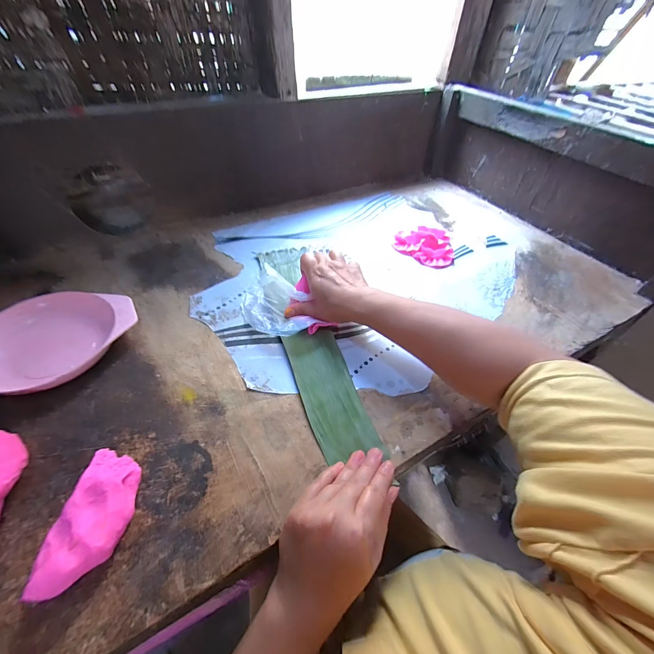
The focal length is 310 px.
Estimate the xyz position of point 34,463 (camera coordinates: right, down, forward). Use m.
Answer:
(-0.277, 0.129, 0.292)

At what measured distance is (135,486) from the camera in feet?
0.892

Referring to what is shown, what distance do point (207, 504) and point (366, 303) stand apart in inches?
10.08

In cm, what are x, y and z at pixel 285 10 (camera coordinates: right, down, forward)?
(-7.0, -53.1, 51.7)

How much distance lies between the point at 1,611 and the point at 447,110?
37.77 inches

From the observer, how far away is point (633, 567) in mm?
138

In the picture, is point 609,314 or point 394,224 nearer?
point 609,314

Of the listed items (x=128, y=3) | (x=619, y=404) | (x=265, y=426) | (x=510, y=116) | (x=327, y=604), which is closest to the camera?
(x=619, y=404)

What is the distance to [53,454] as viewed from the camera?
0.984 ft

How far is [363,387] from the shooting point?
36.0 centimetres

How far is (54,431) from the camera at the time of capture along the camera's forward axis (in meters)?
0.316

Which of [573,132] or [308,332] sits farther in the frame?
[573,132]

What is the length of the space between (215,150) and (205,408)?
0.461 metres

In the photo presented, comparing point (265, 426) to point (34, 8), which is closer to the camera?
point (265, 426)

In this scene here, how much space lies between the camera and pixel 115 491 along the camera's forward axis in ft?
0.837

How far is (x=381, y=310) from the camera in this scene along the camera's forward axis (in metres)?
0.353

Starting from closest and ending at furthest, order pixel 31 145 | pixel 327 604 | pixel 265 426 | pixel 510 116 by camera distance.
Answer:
pixel 327 604 → pixel 265 426 → pixel 31 145 → pixel 510 116

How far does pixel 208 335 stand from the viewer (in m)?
0.409

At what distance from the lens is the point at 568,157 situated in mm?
531

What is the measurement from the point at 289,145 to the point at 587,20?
614 mm

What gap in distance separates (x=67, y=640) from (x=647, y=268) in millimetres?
804

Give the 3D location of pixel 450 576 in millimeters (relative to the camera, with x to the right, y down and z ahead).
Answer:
(96, 193, 239)

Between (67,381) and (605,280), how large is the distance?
2.559 ft
